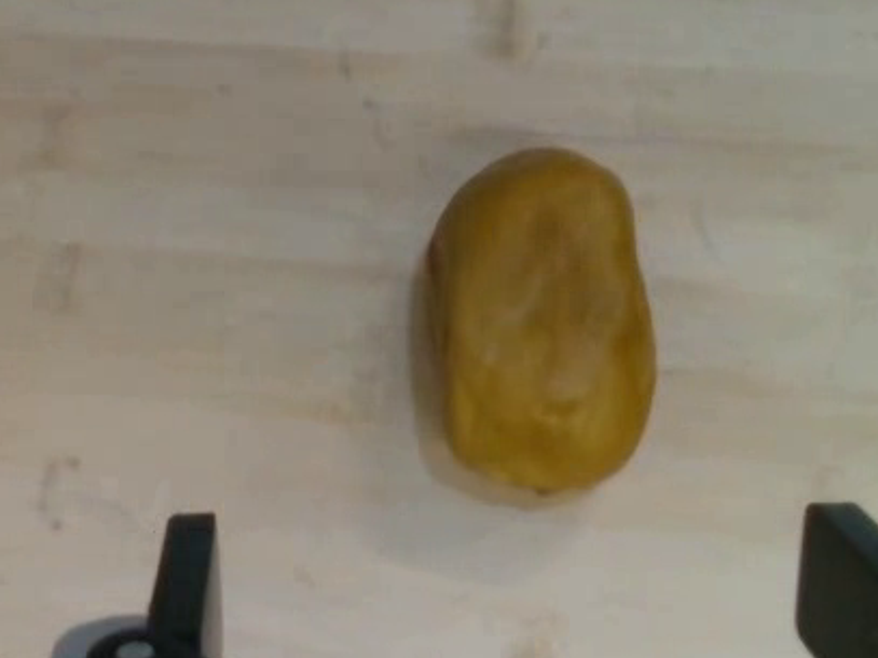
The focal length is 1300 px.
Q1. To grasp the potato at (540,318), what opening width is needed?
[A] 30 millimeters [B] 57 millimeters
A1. [B]

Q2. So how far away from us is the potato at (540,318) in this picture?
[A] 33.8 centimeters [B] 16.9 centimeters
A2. [A]

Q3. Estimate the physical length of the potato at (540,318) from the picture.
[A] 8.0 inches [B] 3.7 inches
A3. [B]

